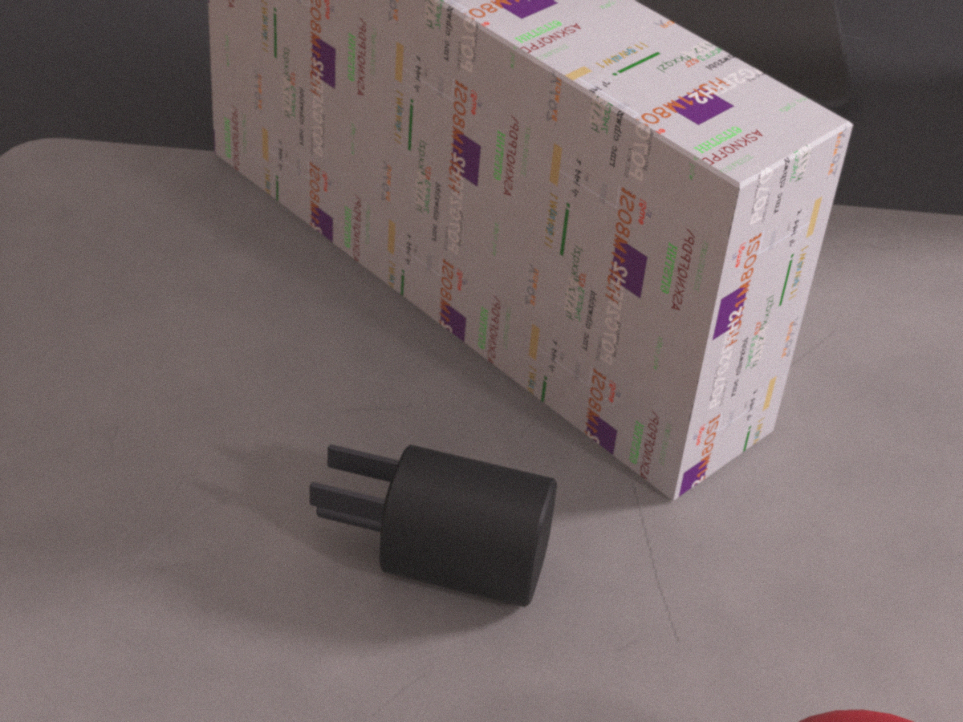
Query: How far away from the viewer does the box near (552, 196) sit?
Result: Around 40.0cm.
Query: the depth at point (696, 192)?
Result: Estimated at 36.3cm.
Query: Estimate depth: the charger near (448, 519).
Result: That's 37.2cm.
Query: How far away does point (563, 697) sit from the point where this was shot?
Result: It's about 37.0cm away.
Query: depth from camera for point (397, 143)
Result: Approximately 43.8cm.
Query: Depth of point (891, 647) from the viewer?
Result: That's 38.7cm.
Query: Using depth, how far is the box near (552, 196) from point (696, 192)?
Result: Roughly 4.7cm in a straight line.
Query: If I drew a straight line from point (891, 647) to the charger near (448, 519), how long would it be?
Result: They're about 10.7cm apart.
